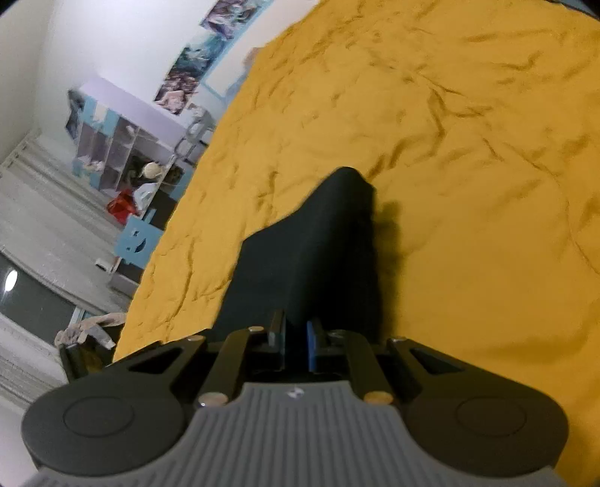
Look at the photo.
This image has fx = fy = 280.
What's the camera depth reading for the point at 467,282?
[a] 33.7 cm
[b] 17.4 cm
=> [b] 17.4 cm
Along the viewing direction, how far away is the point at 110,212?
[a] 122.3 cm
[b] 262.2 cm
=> [b] 262.2 cm
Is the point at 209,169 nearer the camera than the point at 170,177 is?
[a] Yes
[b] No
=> [a] Yes
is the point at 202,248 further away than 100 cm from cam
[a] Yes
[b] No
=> [b] No
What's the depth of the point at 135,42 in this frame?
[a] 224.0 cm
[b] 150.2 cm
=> [b] 150.2 cm
